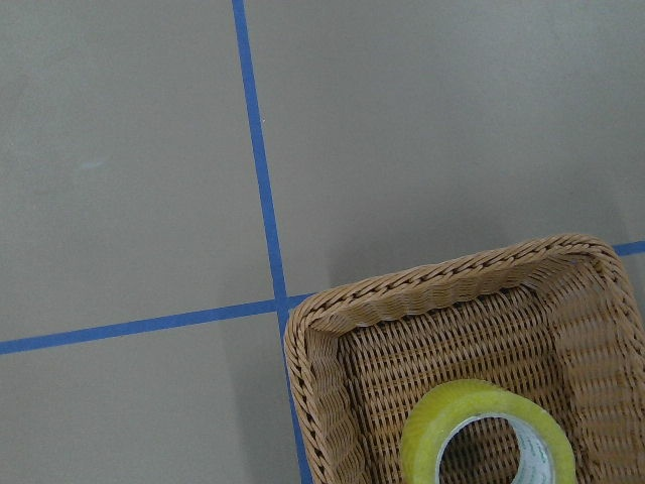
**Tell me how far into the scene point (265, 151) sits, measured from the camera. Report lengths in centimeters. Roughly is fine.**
around 41 cm

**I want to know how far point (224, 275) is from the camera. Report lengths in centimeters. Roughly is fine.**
around 39 cm

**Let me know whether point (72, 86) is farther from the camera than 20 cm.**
yes

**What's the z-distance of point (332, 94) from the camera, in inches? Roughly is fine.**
around 16 in

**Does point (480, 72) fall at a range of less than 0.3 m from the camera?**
no

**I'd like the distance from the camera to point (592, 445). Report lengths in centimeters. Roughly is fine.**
around 35 cm

